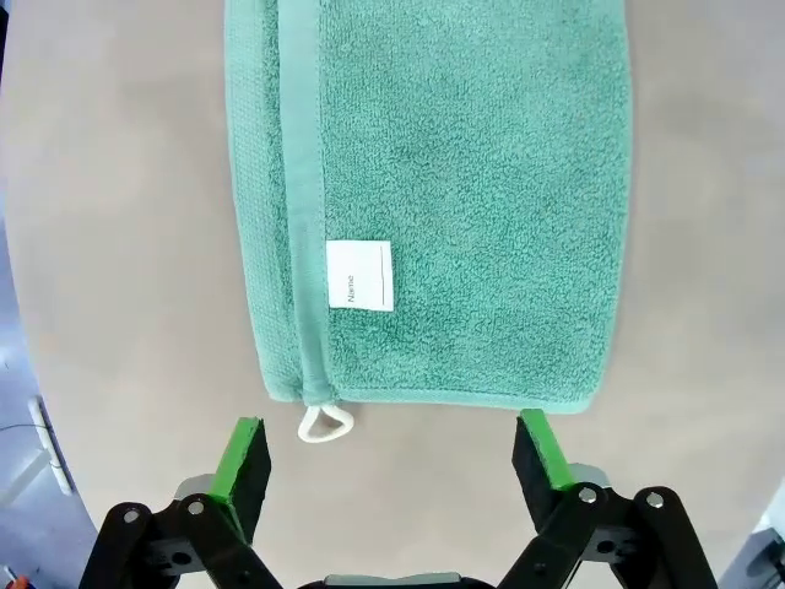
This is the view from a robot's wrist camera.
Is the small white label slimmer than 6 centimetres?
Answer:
yep
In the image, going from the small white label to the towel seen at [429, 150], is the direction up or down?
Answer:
up
